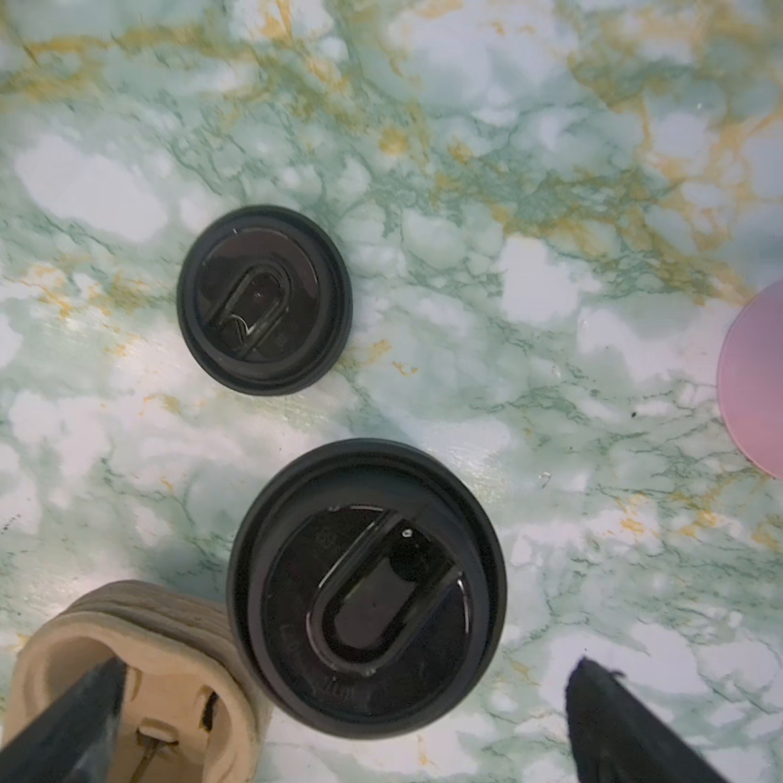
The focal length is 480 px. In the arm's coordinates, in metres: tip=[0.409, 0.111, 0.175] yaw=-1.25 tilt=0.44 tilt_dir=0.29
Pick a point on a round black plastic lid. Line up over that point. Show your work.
Round black plastic lid: at (366, 585)
Spot straight below the gripper: (330, 606)
Gap right in the picture ≈ 0.010 m
Gap up in the picture ≈ 0.006 m
Picture right, in the arm's axes = (cos(yaw), sin(yaw)) = (cos(-1.25), sin(-1.25)) = (0.315, -0.949)
Picture up, in the arm's axes = (-sin(yaw), cos(yaw)) = (0.949, 0.315)
Move = gap right · picture right + gap up · picture up = 0.010 · (0.315, -0.949) + 0.006 · (0.949, 0.315) = (0.009, -0.008) m
Goal = tip + move = (0.409, 0.111) + (0.009, -0.008) = (0.418, 0.103) m
Length of the move = √(0.009² + (-0.008)²) = 0.012 m
Already lined up (within 0.02 m)? 0.012 < 0.02, so yes
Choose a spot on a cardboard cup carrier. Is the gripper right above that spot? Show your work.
Cardboard cup carrier: at (166, 630)
Spot straight below the gripper: (330, 606)
Gap right in the picture ≈ -0.066 m
Gap up in the picture ≈ -0.033 m
Picture right, in the arm's axes = (cos(yaw), sin(yaw)) = (cos(-1.25), sin(-1.25)) = (0.315, -0.949)
Picture up, in the arm's axes = (-sin(yaw), cos(yaw)) = (0.949, 0.315)
Move = gap right · picture right + gap up · picture up = -0.066 · (0.315, -0.949) + (-0.033) · (0.949, 0.315) = (-0.052, 0.052) m
Goal = tip + move = (0.409, 0.111) + (-0.052, 0.052) = (0.357, 0.163) m
Length of the move = √((-0.052)² + 0.052²) = 0.074 m
Lined up (within 0.02 m)? 0.074 ≥ 0.02, so no
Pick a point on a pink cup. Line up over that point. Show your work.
Pink cup: at (774, 371)
Spot straight below the gripper: (330, 606)
Gap right in the picture ≈ 0.207 m
Gap up in the picture ≈ 0.070 m
Picture right, in the arm's axes = (cos(yaw), sin(yaw)) = (cos(-1.25), sin(-1.25)) = (0.315, -0.949)
Picture up, in the arm's axes = (-sin(yaw), cos(yaw)) = (0.949, 0.315)
Move = gap right · picture right + gap up · picture up = 0.207 · (0.315, -0.949) + 0.070 · (0.949, 0.315) = (0.132, -0.174) m
Goal = tip + move = (0.409, 0.111) + (0.132, -0.174) = (0.541, -0.063) m
Length of the move = √(0.132² + (-0.174)²) = 0.218 m
Already lined up (within 0.02 m)? 0.218 ≥ 0.02, so no
